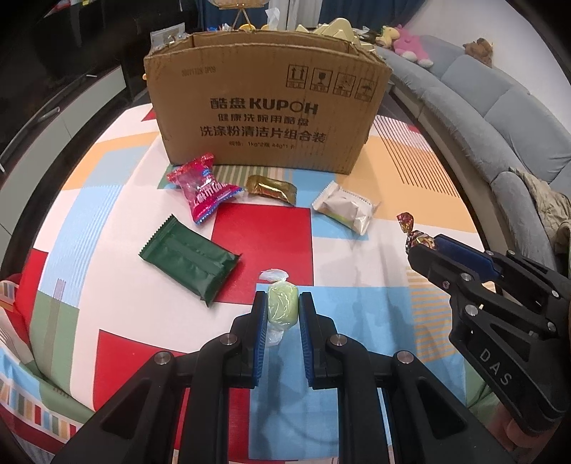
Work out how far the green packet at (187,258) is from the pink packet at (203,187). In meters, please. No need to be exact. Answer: Roughly 0.07 m
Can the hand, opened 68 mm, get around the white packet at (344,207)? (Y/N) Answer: Y
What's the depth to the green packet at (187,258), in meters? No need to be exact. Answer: Roughly 0.18 m
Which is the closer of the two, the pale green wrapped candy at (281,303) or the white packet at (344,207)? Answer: The pale green wrapped candy
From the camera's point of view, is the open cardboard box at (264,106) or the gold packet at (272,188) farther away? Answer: The gold packet
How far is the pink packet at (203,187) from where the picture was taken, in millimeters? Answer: Roughly 199 mm
